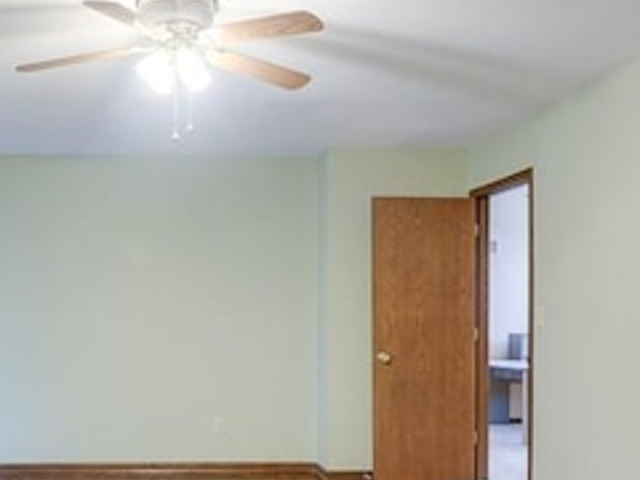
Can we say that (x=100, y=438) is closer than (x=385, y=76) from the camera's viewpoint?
No

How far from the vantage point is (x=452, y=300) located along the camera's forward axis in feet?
19.2

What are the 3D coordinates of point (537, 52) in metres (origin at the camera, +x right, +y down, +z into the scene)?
(0.95, -0.83, 4.01)

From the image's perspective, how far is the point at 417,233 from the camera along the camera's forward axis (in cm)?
585

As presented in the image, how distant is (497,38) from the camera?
3780 mm

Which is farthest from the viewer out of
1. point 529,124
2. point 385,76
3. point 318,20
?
point 529,124

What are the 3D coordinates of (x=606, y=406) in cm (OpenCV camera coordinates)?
(145, 89, 434)

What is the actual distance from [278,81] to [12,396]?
3.43 meters

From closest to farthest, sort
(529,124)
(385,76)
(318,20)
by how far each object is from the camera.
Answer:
(318,20) < (385,76) < (529,124)

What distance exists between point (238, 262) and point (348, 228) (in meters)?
0.85

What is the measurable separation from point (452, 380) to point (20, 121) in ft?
11.3

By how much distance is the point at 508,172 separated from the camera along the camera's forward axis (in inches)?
216

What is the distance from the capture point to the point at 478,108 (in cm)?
496

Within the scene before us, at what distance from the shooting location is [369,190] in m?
5.85

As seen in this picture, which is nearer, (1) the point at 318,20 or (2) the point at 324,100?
(1) the point at 318,20

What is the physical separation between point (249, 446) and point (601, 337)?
8.55 feet

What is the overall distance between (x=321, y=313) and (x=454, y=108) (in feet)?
5.80

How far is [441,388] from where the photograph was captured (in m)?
5.78

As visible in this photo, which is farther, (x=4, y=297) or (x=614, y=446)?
(x=4, y=297)

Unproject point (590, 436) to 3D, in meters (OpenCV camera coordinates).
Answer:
(1.42, 1.08, 4.47)

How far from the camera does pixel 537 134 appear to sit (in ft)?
17.0

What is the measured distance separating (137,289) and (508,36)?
10.3 ft

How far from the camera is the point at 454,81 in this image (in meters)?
4.38
